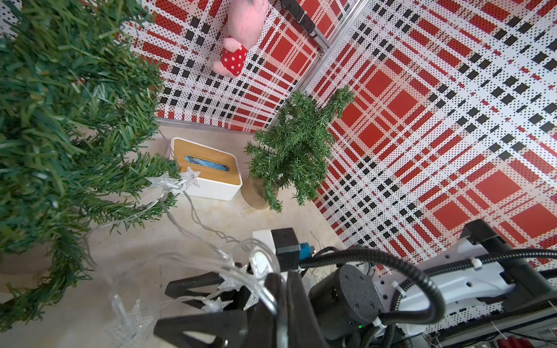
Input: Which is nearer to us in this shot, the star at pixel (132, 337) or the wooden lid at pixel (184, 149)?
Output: the star
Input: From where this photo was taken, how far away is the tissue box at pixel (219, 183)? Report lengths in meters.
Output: around 0.486 meters
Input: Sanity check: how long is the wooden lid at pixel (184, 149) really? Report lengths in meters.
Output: around 0.167 meters
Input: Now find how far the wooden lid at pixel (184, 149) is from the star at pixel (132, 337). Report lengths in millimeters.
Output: around 345 millimeters
